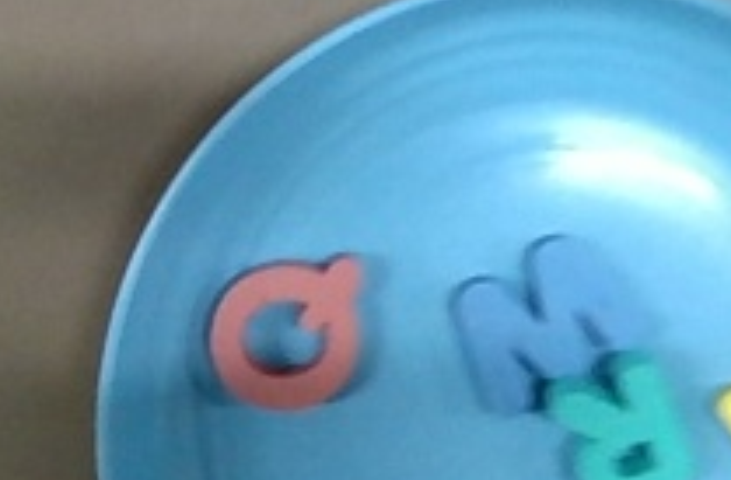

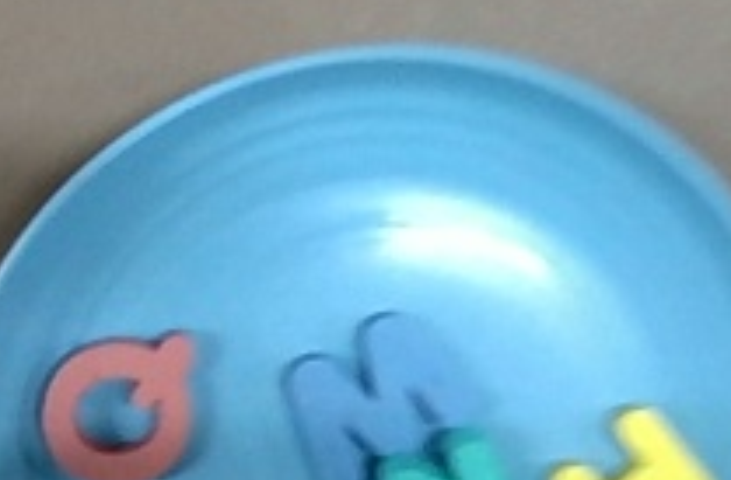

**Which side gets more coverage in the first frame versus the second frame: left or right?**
left

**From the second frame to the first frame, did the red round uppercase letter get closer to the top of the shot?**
yes

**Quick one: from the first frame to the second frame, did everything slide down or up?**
down

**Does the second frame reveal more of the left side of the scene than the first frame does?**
no

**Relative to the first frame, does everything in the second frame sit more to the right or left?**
left

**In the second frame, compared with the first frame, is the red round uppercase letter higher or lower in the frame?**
lower

